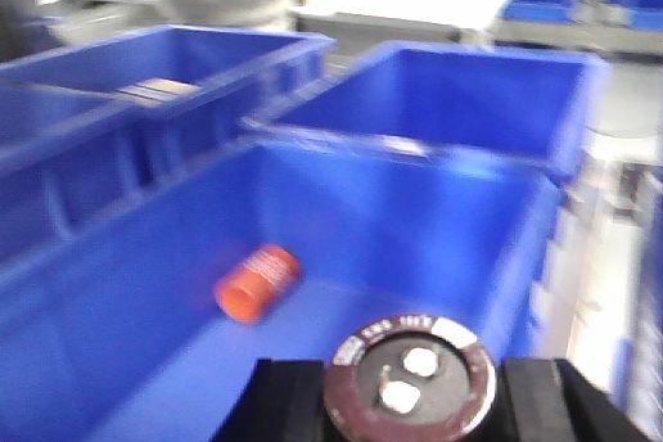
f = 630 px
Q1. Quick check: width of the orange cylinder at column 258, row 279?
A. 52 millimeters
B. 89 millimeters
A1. A

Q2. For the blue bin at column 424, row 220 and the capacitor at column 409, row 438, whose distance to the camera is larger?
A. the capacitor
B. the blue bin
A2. B

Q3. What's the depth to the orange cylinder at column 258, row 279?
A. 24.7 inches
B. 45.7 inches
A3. A

